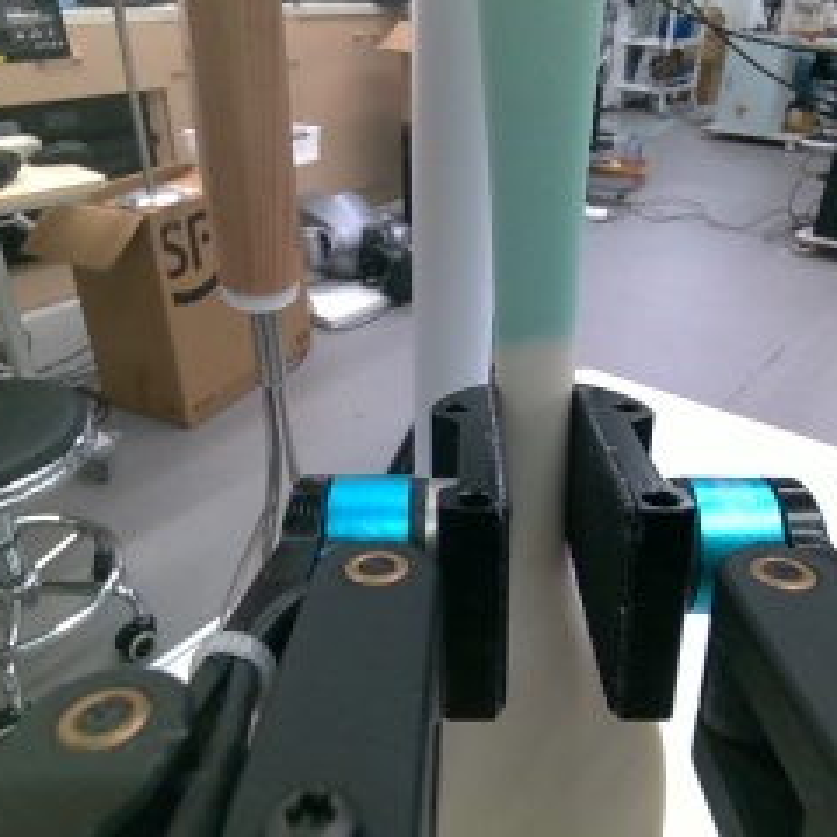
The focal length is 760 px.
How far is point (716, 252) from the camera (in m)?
3.070
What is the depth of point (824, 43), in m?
4.745
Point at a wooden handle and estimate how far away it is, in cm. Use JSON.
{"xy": [259, 183], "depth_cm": 14.1}
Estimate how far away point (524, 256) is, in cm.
8.9
